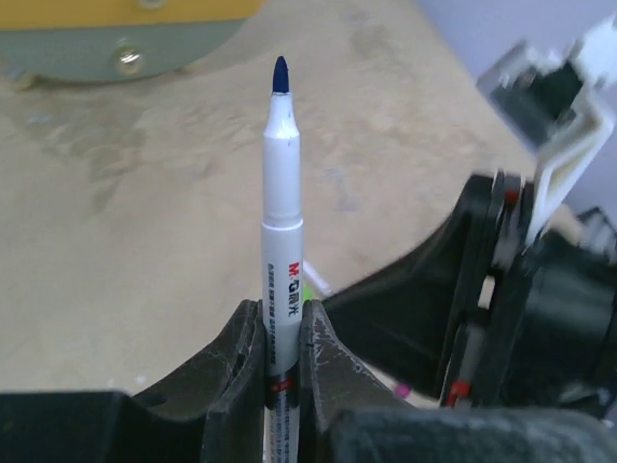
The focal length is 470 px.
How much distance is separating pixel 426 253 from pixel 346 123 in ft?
1.232

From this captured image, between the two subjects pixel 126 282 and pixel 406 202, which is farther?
pixel 406 202

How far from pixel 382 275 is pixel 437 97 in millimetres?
493

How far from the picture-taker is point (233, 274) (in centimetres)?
42.0

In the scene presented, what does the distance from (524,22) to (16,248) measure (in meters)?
0.682

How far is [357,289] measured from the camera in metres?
0.234

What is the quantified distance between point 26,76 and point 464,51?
2.006 ft

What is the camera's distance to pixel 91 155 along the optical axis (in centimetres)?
39.9

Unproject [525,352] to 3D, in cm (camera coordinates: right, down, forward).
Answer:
(8.9, 4.9, 18.8)

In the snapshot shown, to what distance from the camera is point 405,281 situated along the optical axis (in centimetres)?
21.0

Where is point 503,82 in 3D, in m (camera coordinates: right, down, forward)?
(0.069, -0.053, 0.164)

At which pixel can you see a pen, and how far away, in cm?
[282,217], 10.2 cm

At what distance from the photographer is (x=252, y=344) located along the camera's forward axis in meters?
0.103

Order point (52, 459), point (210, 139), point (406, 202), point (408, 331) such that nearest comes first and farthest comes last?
point (52, 459) < point (408, 331) < point (210, 139) < point (406, 202)

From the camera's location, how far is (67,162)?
38.8 cm

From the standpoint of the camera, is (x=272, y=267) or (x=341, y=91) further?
(x=341, y=91)

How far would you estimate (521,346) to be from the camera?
188 millimetres

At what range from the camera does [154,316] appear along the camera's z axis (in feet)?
1.235
